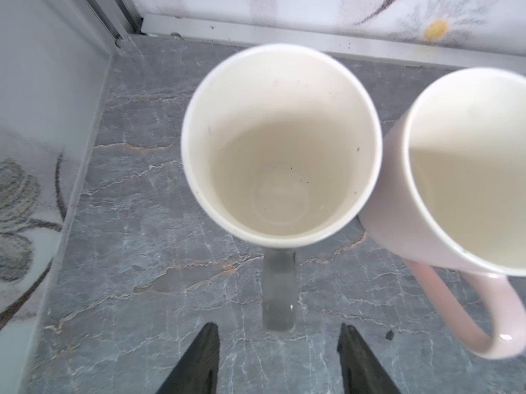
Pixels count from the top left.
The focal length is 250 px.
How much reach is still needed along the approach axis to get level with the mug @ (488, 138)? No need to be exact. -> 6 cm
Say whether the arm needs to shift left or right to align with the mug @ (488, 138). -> right
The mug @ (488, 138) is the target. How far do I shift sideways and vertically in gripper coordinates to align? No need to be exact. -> right 11 cm / up 5 cm
